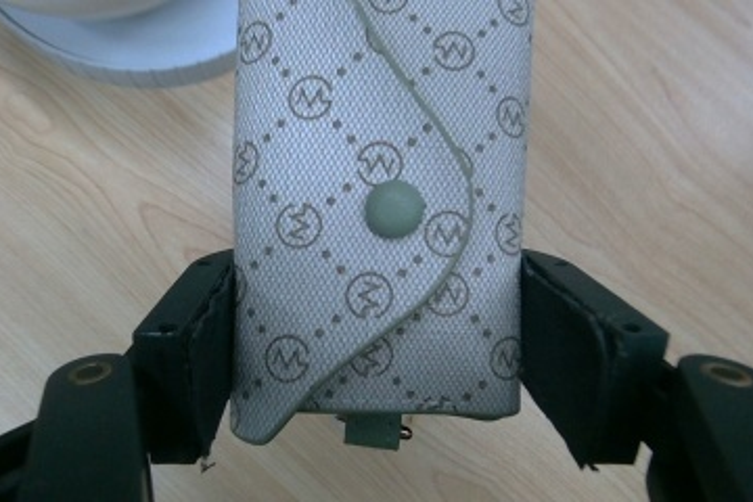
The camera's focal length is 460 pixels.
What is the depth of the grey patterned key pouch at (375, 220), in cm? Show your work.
Real size ≈ 5.4 cm
Edge pixels: (236, 219), (520, 223)
Size in the image = √((520 - 236)² + (223 - 219)²) = 284 px
Distance from the camera = focal length × real size / size in the image = 460 × 5.4 / 284 = 8.7 cm
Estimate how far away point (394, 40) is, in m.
0.08
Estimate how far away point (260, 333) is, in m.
0.09
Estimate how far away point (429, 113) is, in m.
0.08
